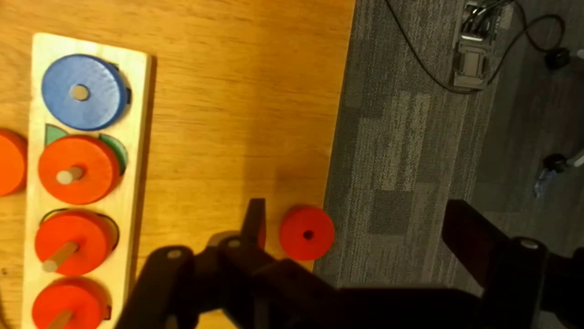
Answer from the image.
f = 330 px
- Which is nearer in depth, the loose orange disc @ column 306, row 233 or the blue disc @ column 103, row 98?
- the blue disc
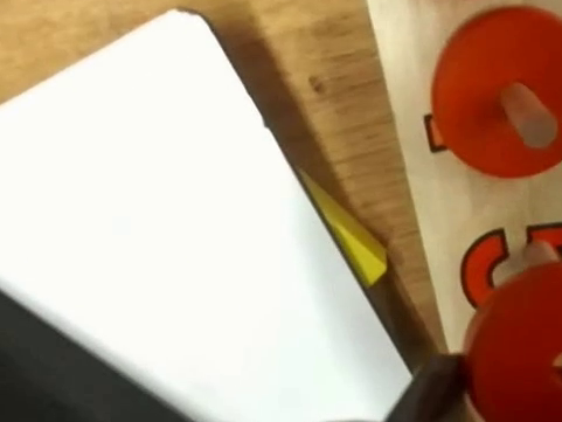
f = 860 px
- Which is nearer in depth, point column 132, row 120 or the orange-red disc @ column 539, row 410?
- the orange-red disc @ column 539, row 410
